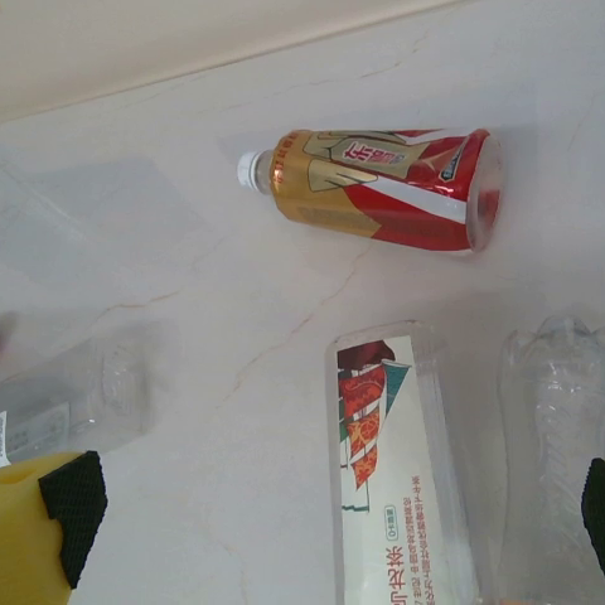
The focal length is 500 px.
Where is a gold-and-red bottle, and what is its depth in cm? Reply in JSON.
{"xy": [410, 188], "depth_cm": 27.3}
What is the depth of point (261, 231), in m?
0.39
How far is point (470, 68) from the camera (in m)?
0.39
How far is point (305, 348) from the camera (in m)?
0.32
